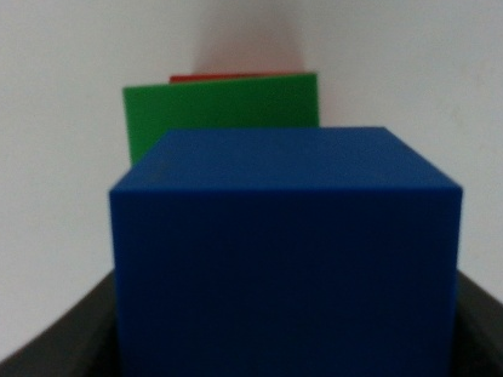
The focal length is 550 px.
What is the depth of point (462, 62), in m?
0.227
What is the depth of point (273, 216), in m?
0.086
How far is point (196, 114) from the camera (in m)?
0.147
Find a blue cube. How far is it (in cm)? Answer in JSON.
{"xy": [286, 226], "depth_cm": 8.6}
